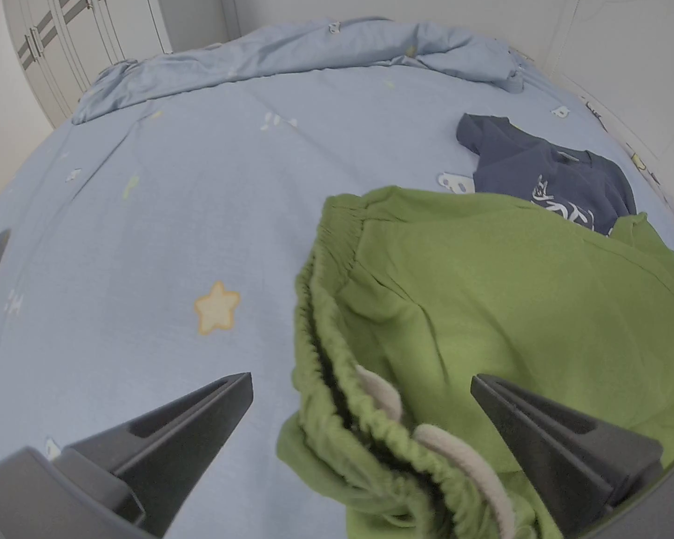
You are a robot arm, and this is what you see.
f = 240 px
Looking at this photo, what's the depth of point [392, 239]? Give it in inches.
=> It's 6.0 in away.
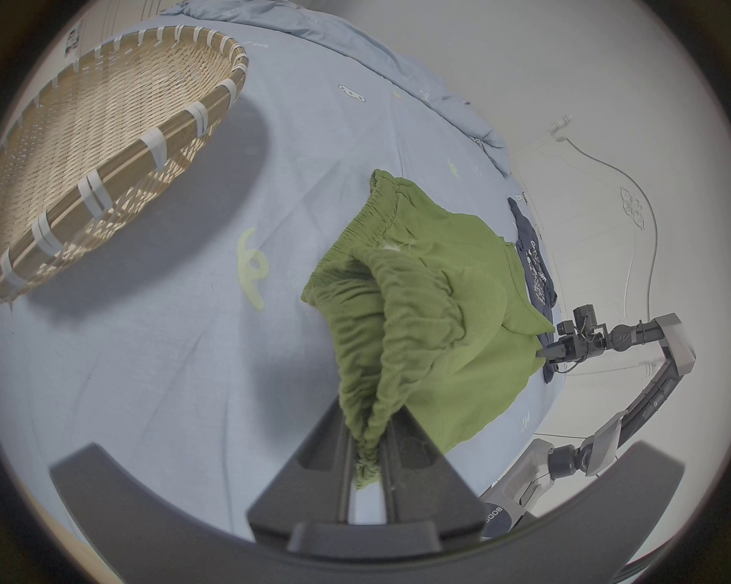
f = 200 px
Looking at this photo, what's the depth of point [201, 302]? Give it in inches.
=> It's 3.8 in away.
